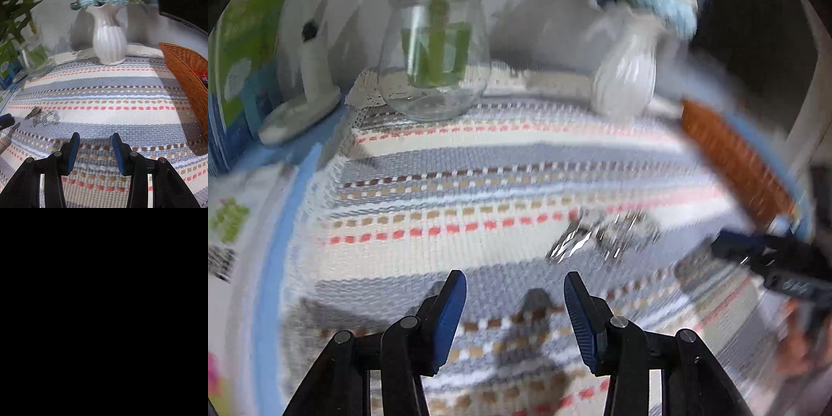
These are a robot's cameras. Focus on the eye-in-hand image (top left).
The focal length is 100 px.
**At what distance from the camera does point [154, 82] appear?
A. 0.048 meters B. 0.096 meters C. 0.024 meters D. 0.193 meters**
D. 0.193 meters

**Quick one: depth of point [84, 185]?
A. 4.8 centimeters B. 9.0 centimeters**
B. 9.0 centimeters

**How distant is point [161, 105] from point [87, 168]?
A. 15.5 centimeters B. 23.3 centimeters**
A. 15.5 centimeters

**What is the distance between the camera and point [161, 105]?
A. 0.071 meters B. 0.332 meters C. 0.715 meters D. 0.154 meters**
D. 0.154 meters

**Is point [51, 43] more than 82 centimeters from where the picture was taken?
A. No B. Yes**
A. No

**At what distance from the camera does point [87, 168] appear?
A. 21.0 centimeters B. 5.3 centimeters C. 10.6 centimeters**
C. 10.6 centimeters

